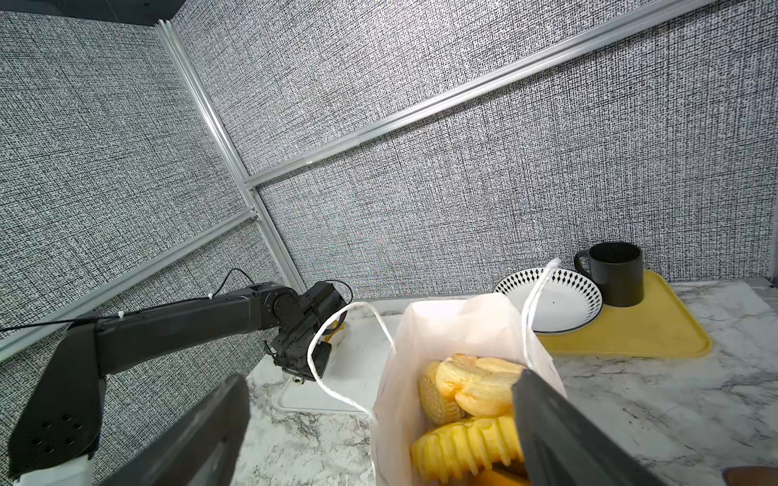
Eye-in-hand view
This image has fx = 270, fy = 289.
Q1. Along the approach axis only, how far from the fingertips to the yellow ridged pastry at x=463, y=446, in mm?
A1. 86

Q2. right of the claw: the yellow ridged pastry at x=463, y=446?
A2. yes

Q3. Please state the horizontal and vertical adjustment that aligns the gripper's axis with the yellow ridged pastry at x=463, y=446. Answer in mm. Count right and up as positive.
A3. 79, -194

